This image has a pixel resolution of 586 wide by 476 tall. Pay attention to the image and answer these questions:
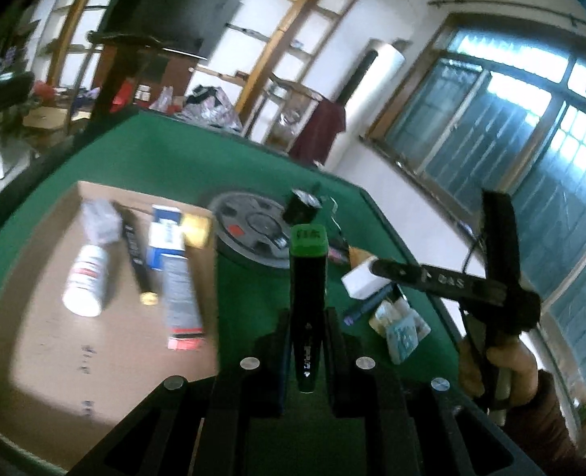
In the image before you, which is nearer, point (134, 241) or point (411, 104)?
point (134, 241)

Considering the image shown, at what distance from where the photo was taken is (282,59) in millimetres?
1738

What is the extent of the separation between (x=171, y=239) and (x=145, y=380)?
5.49 inches

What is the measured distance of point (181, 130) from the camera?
0.56m

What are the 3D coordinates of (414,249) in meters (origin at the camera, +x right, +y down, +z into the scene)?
(0.710, 0.060, 1.338)

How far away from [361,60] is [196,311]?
208.7 centimetres

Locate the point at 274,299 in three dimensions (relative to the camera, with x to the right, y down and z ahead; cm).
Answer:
(-2.2, 7.3, 29.1)

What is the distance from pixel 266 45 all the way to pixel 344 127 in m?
1.16

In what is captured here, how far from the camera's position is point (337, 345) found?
87 mm

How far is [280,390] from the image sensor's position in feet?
0.23

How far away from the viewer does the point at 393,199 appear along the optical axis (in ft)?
5.16

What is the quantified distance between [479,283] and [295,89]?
1316 mm

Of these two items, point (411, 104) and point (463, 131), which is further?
point (411, 104)

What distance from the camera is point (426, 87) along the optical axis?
5.297 feet

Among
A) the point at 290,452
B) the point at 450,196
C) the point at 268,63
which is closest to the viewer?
the point at 290,452

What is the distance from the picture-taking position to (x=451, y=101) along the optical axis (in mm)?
1392

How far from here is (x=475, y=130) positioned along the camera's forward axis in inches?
47.88
